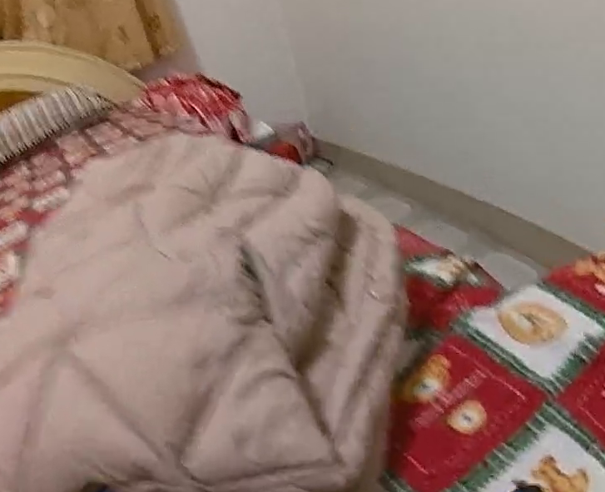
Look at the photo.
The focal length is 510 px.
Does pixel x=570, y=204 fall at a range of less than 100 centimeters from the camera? No.
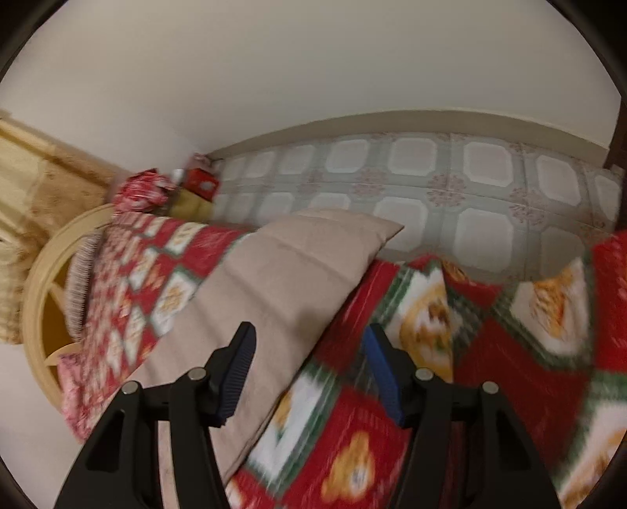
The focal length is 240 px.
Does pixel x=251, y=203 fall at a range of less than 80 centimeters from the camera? No.
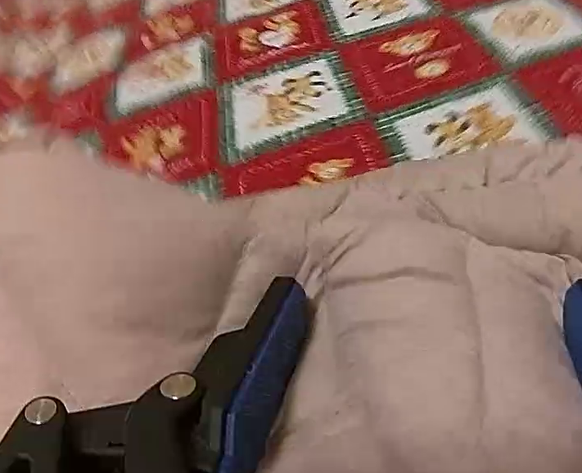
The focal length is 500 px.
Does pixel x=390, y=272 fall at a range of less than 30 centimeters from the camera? Yes.
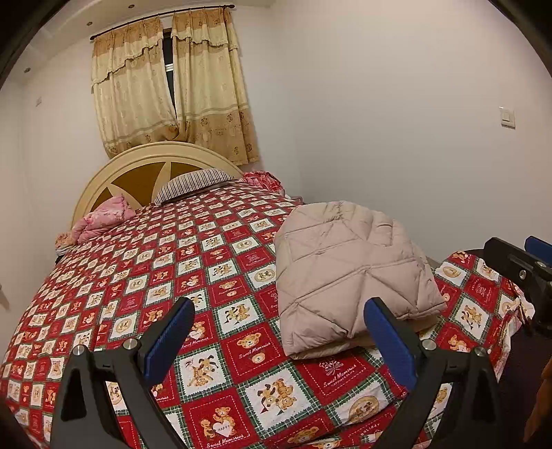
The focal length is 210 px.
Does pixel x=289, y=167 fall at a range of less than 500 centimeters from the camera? Yes.
